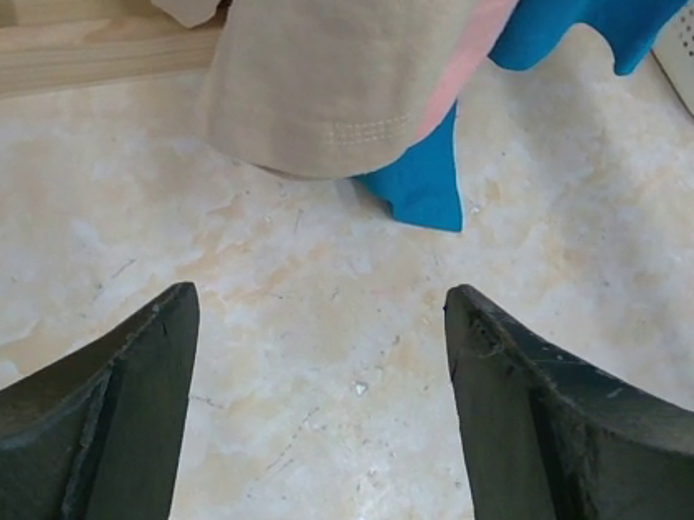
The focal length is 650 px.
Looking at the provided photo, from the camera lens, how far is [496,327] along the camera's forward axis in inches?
4.48

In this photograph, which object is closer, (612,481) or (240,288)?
(612,481)

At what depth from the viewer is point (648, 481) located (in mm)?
57

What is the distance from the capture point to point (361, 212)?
47.4cm

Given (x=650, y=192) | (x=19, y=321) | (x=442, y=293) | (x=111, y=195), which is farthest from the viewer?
(x=650, y=192)

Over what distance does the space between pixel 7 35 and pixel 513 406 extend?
0.375m

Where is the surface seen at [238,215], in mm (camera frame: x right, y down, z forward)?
(-74, -31, 439)

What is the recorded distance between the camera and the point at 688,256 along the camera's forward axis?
22.80 inches

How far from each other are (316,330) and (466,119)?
8.98 inches

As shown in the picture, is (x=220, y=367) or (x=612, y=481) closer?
(x=612, y=481)

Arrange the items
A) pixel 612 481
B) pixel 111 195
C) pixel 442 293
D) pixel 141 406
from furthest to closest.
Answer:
1. pixel 442 293
2. pixel 111 195
3. pixel 141 406
4. pixel 612 481

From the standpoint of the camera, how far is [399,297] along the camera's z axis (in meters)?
0.465

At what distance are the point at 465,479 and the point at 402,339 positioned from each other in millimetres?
100

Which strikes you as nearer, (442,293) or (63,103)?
(63,103)

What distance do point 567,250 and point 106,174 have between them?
14.18 inches

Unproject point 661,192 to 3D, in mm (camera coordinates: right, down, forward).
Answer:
(285, -62, 592)

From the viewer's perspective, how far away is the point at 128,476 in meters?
0.101

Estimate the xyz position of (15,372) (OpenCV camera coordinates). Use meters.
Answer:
(-0.189, 0.064, 0.363)

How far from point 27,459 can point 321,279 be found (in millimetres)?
380

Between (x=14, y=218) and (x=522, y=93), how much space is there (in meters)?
0.422

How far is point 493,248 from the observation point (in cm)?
50.6

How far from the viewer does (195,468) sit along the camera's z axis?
0.383 metres

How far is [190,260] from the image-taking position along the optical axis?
0.418m
